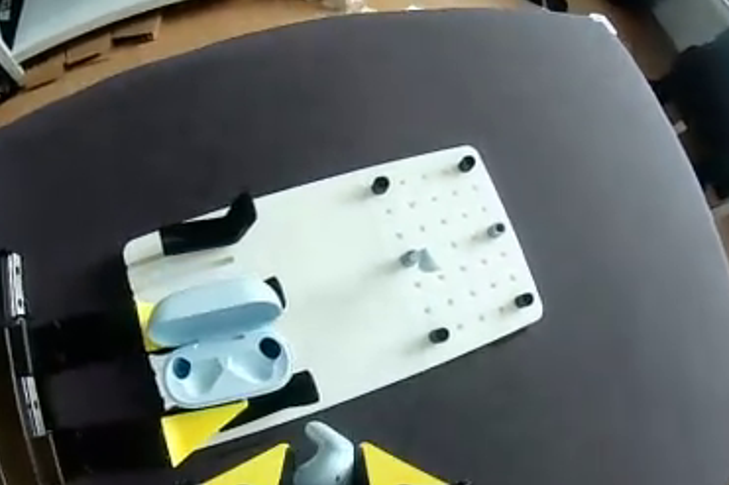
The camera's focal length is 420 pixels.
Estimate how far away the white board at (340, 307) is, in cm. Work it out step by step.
True size ≈ 15.7 cm
Edges: (301, 187), (368, 390)
Size in pixels = √((368 - 301)² + (390 - 187)²) = 214 px
Distance = focal length × true size / size in pixels = 420 × 15.7 / 214 = 30.8 cm
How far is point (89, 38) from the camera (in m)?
1.065
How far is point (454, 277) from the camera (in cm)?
30.7
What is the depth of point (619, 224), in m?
0.349
